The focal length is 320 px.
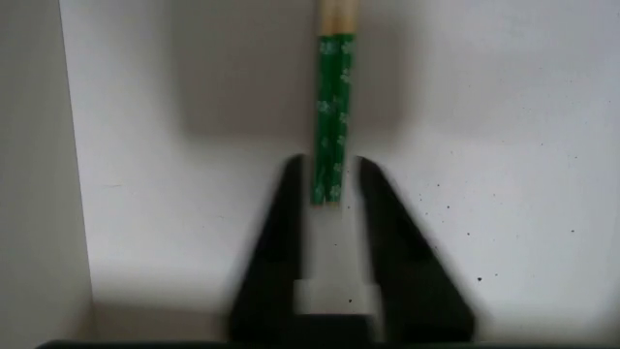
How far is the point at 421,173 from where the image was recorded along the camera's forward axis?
150 mm

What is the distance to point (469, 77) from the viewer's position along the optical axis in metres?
0.137

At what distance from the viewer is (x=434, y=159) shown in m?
0.149

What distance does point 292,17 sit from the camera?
13.1cm

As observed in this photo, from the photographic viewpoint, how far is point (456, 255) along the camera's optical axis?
171 millimetres

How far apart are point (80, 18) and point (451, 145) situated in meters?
0.166

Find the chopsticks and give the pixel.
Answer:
[333,87]

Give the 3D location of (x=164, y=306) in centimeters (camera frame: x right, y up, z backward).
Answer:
(-8.1, -7.5, -17.7)

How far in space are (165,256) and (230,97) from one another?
0.091 meters

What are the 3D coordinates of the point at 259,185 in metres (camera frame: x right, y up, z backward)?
(-0.024, -0.006, -0.154)

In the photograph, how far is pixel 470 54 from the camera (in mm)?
134

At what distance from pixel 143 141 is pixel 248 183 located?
0.051 m

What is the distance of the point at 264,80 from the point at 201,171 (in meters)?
0.052

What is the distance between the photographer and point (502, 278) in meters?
0.181

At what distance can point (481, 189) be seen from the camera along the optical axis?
0.158m

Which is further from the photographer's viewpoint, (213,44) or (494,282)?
(494,282)
